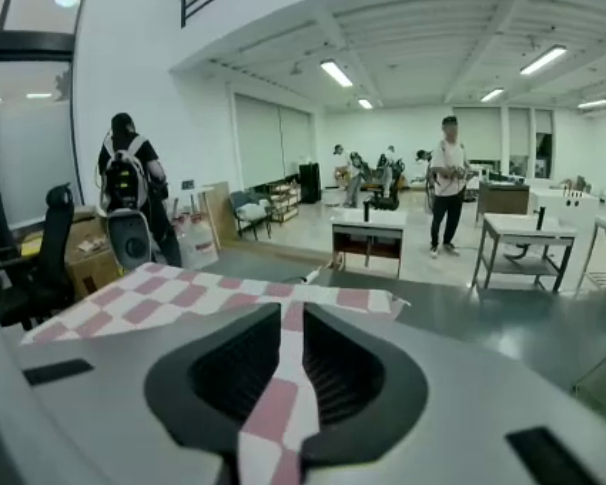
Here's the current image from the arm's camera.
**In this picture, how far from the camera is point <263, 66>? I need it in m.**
It's roughly 2.77 metres from the lens.

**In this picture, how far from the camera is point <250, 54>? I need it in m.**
It's roughly 2.32 metres from the lens.

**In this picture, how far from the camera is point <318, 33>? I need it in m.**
It's roughly 1.88 metres from the lens.

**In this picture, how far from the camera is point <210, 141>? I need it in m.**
It's roughly 2.85 metres from the lens.

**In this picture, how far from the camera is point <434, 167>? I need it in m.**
It's roughly 2.16 metres from the lens.

